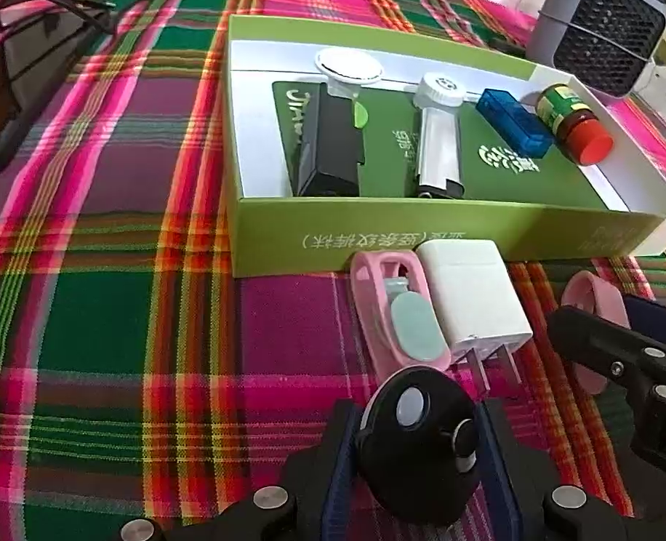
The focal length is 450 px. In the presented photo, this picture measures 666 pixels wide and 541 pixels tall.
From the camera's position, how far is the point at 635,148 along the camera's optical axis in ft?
0.749

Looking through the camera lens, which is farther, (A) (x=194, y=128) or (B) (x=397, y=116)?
(B) (x=397, y=116)

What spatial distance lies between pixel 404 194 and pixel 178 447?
13.6cm

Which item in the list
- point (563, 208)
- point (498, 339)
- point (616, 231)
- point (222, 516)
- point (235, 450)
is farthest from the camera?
point (616, 231)

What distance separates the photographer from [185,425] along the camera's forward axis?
4.61 inches

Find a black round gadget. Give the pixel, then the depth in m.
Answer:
(419, 457), 0.101 m

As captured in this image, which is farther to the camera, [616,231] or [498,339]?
[616,231]

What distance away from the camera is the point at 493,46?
0.363m

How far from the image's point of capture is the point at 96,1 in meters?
0.230

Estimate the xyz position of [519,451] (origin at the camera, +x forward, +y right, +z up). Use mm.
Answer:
(84, 39, -39)

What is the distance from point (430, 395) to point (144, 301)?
95mm

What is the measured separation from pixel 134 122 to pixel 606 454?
0.247m

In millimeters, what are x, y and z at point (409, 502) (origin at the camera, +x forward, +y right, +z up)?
(99, 17, -57)

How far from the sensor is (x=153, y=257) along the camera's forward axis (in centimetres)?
14.9

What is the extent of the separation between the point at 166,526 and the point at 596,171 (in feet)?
0.986

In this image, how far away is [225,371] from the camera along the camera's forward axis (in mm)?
130

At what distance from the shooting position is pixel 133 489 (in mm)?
103

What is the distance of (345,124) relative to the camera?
0.171m
